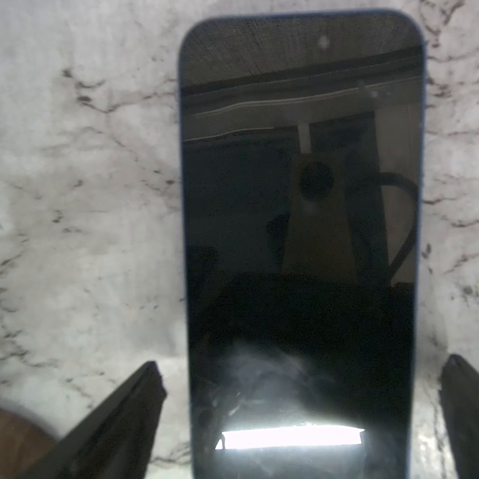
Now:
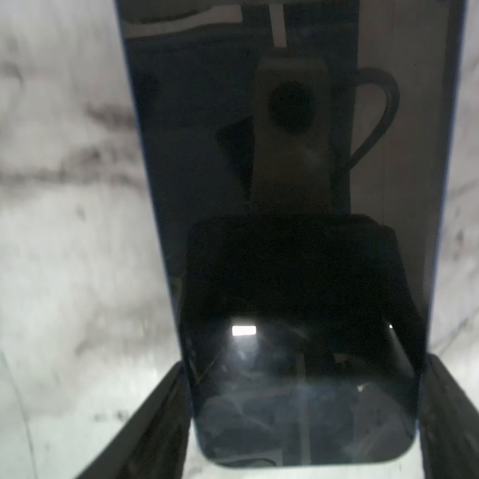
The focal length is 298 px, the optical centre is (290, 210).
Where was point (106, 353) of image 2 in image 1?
out of view
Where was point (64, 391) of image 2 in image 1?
out of view
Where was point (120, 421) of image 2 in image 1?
out of view
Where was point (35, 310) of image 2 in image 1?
out of view
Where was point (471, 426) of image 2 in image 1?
on the gripper
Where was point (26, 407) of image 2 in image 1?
out of view
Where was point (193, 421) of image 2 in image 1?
on the gripper
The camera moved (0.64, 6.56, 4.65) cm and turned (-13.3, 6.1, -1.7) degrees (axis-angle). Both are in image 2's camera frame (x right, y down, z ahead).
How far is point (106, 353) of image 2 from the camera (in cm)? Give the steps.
Match in image 1: out of view, so can't triangulate
Depth ≈ 8.9 cm
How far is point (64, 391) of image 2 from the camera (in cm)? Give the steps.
Match in image 1: out of view, so can't triangulate
Depth ≈ 9.2 cm
